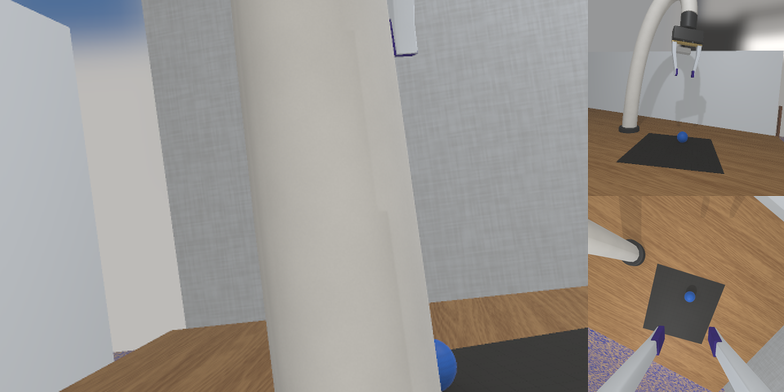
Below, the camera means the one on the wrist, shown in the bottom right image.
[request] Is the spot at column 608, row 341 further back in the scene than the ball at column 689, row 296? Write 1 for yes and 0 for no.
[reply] 1
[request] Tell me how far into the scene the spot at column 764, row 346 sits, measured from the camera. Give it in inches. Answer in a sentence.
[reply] The distance from the camera to the spot at column 764, row 346 is 19.5 inches.
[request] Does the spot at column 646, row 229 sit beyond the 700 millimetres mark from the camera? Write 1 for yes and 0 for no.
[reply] 0
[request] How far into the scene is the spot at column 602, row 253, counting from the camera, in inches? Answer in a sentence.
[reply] The spot at column 602, row 253 lies at roughly 7.9 inches from the camera.
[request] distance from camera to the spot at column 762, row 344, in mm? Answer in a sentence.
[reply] The range from the camera to the spot at column 762, row 344 is 420 millimetres.
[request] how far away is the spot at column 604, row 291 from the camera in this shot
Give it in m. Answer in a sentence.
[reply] In camera coordinates, the spot at column 604, row 291 has a depth of 0.377 metres.
